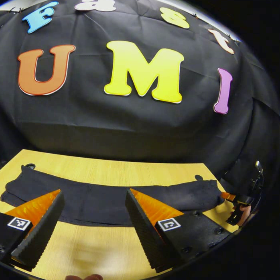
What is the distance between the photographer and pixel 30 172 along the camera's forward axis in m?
0.348

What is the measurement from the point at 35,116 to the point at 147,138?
1.765 feet

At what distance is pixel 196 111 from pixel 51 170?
0.724 metres

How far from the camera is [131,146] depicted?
59.2 centimetres

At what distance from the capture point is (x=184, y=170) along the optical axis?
64.8 centimetres

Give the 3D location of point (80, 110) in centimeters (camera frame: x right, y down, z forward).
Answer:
(-24.4, -14.3, 48.5)

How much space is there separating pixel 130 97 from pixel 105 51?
25.4 cm

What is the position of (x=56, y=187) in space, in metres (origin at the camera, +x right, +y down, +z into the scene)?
(-0.272, 0.190, 0.340)

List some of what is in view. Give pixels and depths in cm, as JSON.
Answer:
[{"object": "light wooden table", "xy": [99, 166], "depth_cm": 54.2}]

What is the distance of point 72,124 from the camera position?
49.7 cm

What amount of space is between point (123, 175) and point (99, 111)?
0.324 metres

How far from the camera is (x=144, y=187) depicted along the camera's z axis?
47.0cm

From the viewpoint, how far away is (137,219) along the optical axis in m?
0.101

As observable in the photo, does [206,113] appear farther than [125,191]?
Yes

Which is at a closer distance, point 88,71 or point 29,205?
point 29,205

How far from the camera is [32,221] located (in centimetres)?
5.2

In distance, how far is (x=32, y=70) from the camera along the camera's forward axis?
351mm
